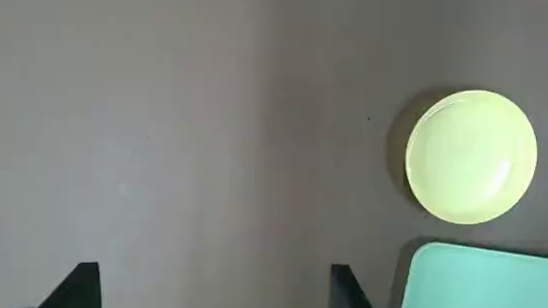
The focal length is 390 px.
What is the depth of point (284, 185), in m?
0.540
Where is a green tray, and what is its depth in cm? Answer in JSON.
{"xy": [463, 289], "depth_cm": 56.4}
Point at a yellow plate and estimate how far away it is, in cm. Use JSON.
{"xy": [472, 148], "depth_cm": 54.3}
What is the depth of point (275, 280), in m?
0.553
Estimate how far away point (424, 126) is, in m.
0.535
